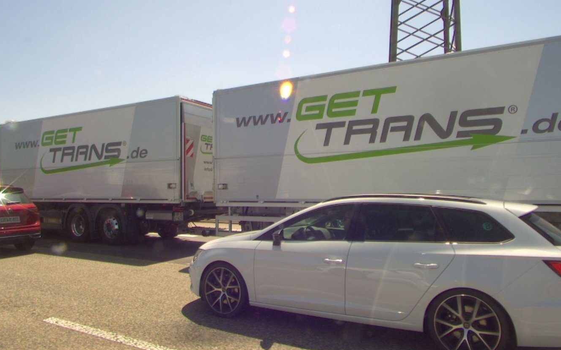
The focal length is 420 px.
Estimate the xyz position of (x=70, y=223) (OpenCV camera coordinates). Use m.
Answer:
(-6.14, 1.35, 11.90)

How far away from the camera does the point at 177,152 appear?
9.87m

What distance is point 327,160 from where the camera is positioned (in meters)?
7.98

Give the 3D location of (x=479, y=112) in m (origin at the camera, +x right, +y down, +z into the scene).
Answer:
(3.16, -0.95, 6.73)

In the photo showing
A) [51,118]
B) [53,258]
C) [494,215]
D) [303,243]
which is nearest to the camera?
[494,215]

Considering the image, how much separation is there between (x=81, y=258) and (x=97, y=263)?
1000mm

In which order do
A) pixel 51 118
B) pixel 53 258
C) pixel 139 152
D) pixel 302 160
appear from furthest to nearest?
pixel 51 118 > pixel 139 152 > pixel 53 258 > pixel 302 160

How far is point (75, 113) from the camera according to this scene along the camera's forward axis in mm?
11822

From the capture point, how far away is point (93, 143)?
37.1 feet

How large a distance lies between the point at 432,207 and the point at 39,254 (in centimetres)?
905

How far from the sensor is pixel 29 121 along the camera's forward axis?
1298 centimetres

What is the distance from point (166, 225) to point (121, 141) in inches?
100

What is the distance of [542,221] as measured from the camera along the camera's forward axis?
3.77 metres

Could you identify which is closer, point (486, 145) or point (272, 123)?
point (486, 145)

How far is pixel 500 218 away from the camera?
3.76m

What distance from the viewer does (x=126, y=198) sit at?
35.0ft

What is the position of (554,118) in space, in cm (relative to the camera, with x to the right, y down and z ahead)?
(402, -79, 626)

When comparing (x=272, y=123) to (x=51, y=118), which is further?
(x=51, y=118)

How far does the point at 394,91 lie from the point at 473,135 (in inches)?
58.6

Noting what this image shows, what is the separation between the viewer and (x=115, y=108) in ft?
36.1

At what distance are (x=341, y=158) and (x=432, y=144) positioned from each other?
1.63 m

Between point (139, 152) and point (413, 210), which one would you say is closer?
point (413, 210)

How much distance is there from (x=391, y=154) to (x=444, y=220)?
363cm
